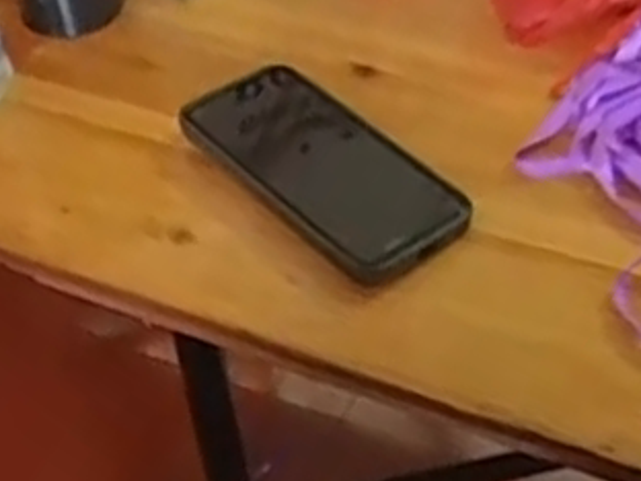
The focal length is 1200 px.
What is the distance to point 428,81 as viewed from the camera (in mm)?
704

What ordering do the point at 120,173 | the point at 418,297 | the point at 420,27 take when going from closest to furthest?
the point at 418,297 → the point at 120,173 → the point at 420,27

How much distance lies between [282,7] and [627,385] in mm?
338

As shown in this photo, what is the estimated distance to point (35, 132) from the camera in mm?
699

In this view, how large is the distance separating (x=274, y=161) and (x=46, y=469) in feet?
1.03

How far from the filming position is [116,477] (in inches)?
41.23

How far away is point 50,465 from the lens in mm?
984

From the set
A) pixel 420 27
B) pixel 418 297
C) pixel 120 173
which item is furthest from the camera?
pixel 420 27

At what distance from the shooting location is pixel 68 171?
0.67 m

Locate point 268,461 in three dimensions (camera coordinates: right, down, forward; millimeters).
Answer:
(-59, 251, 1388)

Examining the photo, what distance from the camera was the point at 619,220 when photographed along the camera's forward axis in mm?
599

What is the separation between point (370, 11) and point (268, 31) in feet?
0.21

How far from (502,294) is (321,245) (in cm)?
9.2

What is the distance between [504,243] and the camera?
604mm

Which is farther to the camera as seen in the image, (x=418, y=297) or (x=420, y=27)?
(x=420, y=27)

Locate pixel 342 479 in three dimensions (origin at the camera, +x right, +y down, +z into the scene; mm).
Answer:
(25, 272, 1384)

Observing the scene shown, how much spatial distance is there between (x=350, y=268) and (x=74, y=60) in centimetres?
25.8

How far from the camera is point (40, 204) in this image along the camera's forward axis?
64.9cm

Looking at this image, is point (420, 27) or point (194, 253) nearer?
point (194, 253)

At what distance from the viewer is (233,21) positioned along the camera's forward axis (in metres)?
0.75

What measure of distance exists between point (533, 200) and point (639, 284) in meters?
0.07

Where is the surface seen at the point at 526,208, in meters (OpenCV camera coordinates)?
(0.106, -0.016, 0.613)
